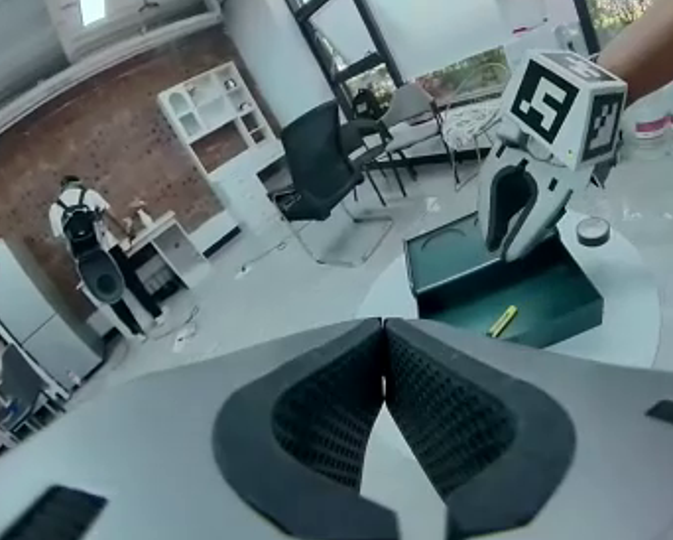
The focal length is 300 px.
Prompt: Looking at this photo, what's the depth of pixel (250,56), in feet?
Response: Pixel (250,56) has a depth from the camera of 11.9 feet.

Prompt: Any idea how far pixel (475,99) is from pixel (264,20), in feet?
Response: As the crow flies, pixel (475,99) to pixel (264,20) is 9.5 feet.

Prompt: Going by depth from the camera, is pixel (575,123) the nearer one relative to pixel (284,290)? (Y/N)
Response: Y

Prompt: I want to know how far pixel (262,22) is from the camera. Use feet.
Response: From where the picture was taken, pixel (262,22) is about 9.7 feet away.

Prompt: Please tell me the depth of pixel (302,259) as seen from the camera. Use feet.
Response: The z-distance from the camera to pixel (302,259) is 9.2 feet.

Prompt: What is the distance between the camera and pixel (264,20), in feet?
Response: Along the camera's viewing axis, pixel (264,20) is 9.6 feet out.

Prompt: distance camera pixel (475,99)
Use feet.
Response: Along the camera's viewing axis, pixel (475,99) is 8.1 feet out.

